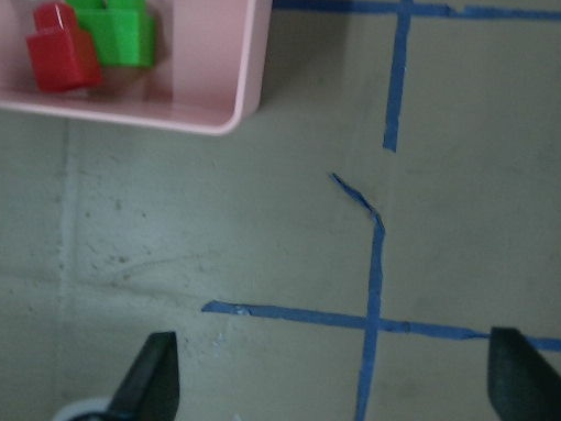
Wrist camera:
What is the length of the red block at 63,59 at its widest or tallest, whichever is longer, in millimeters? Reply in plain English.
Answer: Physically, the red block at 63,59 is about 60 millimeters in length.
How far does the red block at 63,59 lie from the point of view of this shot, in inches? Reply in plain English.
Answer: The red block at 63,59 appears at a camera distance of 13.2 inches.
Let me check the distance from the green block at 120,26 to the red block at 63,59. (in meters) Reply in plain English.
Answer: The distance separating the green block at 120,26 and the red block at 63,59 is roughly 0.046 meters.
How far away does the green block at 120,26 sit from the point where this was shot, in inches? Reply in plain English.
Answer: The distance from the camera to the green block at 120,26 is 14.0 inches.
